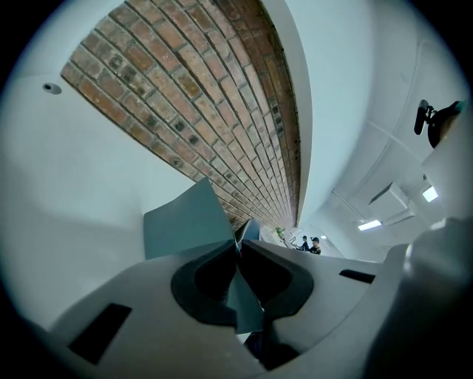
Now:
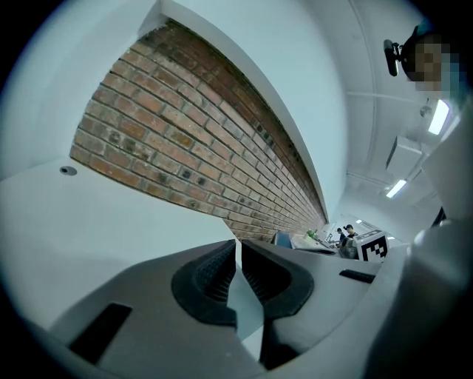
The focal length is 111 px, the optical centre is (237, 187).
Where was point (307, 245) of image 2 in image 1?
[271, 240]
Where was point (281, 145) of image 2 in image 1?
[288, 137]
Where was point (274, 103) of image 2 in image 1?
[301, 91]
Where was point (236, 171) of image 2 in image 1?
[234, 143]
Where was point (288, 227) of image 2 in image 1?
[261, 218]
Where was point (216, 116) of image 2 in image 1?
[237, 77]
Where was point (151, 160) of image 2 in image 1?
[146, 97]
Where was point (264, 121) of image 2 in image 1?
[282, 105]
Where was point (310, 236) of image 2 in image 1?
[278, 233]
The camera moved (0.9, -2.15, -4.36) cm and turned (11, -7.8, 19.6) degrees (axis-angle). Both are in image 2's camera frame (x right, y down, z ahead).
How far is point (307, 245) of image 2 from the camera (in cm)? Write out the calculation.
In image 1: (271, 240)
Lens distortion: too large to triangulate
Depth by eye ≈ 140.7 cm
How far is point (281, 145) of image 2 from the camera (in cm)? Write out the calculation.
In image 1: (288, 137)
Lens distortion: too large to triangulate
Depth by eye ≈ 73.9 cm
